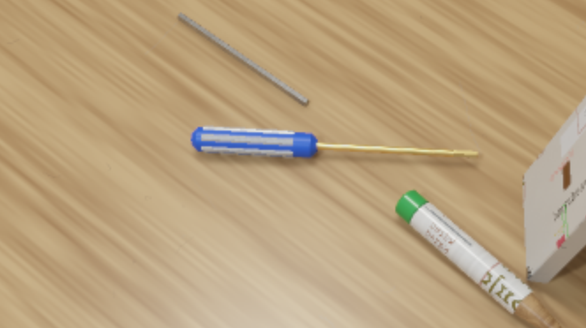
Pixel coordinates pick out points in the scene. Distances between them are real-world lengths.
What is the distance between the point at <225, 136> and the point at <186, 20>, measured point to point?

73 millimeters.

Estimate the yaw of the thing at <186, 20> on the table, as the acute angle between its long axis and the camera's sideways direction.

41°.

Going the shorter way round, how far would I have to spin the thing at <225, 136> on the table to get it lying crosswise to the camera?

6°.

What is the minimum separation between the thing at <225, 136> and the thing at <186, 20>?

17 millimeters.

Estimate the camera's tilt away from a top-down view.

32°.

